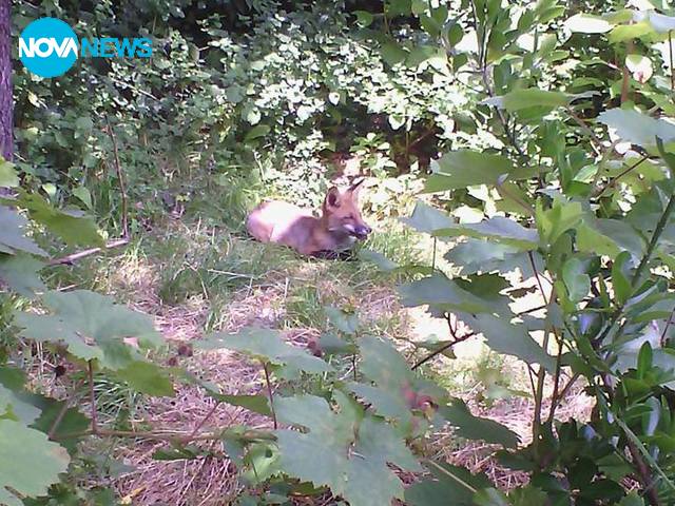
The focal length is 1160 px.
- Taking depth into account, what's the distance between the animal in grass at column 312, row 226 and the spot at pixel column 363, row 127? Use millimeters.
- 1265 mm
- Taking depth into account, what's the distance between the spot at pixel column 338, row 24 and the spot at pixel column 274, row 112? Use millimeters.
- 724 mm
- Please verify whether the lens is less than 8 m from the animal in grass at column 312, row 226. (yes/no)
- yes
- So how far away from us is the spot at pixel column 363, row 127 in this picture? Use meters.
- 5.949 m
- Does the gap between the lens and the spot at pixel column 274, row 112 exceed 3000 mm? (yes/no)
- yes
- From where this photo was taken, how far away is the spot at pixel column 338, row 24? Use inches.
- 231.2 in
